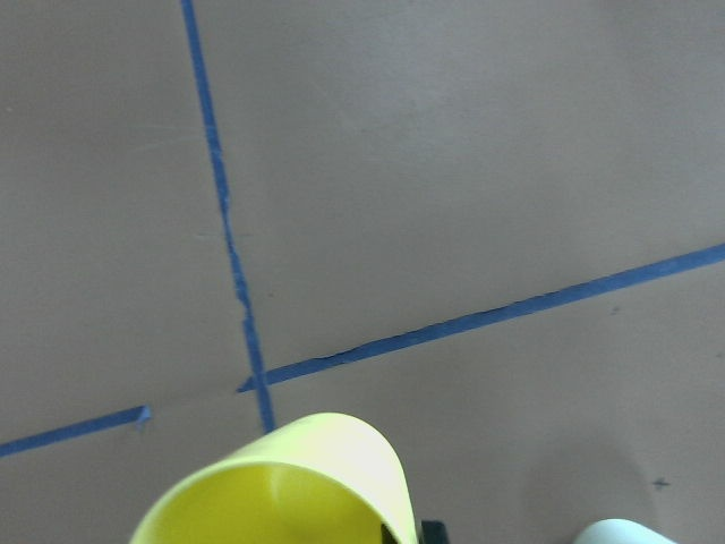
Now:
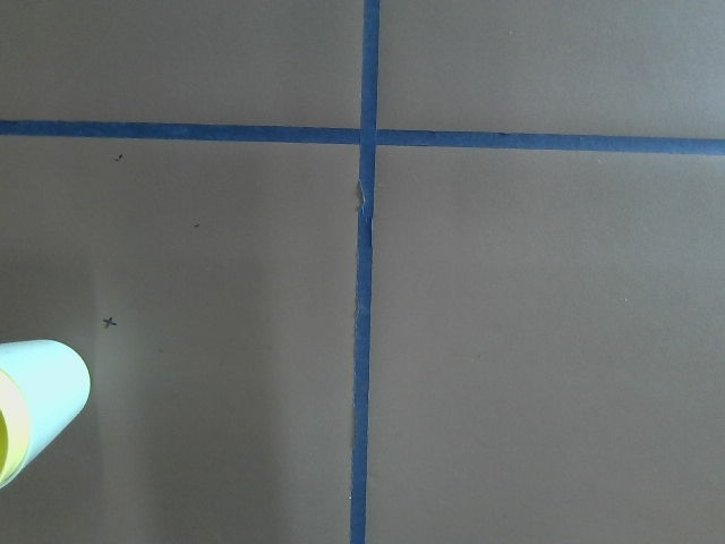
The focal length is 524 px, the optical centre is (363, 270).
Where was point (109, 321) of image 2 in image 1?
[660, 482]
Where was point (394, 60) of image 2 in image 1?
out of view
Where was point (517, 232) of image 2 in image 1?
out of view
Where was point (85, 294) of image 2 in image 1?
[627, 457]
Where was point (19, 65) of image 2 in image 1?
[492, 255]
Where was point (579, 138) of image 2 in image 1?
out of view
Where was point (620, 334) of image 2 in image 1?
out of view
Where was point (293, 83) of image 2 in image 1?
out of view
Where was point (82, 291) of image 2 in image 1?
[623, 456]
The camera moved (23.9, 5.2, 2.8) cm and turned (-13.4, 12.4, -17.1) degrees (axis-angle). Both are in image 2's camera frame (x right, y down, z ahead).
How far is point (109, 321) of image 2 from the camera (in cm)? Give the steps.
Match in image 1: (660, 482)
Lens distortion: small
Without the rotation = (660, 482) rotated by (13.4, -12.4, 17.1) degrees = (465, 390)
Shift in x = 465 − 109 = 356 px
Pixels from centre = 465 − 363 = 102 px
Depth = (focal length × move right − pixels from centre × move ahead) / shift = (524 × 23.9 − 102 × 2.8) / 356 = (12523.6 − 285.6) / 356 = 12238 / 356 = 34.4 cm
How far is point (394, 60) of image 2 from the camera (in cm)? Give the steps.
Match in image 1: out of view, so can't triangulate
Depth by eye ≈ 33.4 cm
